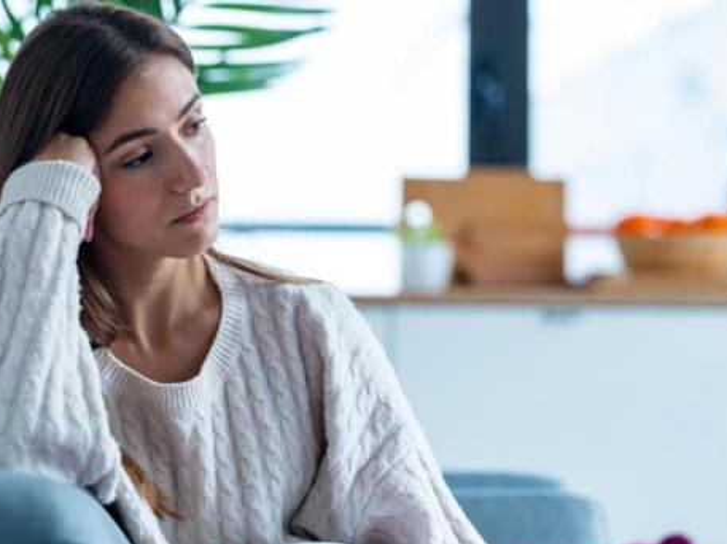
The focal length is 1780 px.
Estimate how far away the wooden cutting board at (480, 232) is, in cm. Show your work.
Edges: (402, 202), (564, 202)
True size ≈ 37.7 cm
Apparent size = 564 - 402 = 162 px
Distance = focal length * true size / apparent size = 1780 * 37.7 / 162 = 414.2 cm
